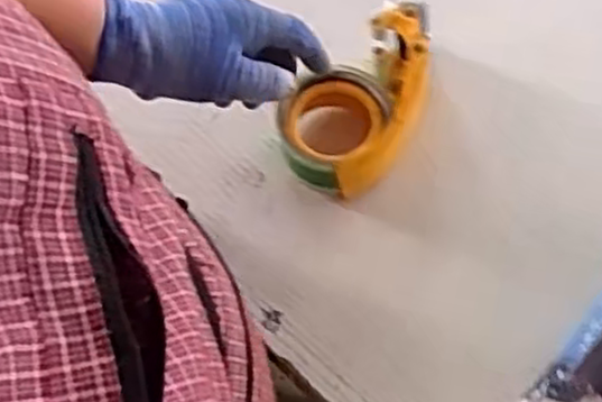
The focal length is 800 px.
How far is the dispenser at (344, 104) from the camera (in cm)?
61.8
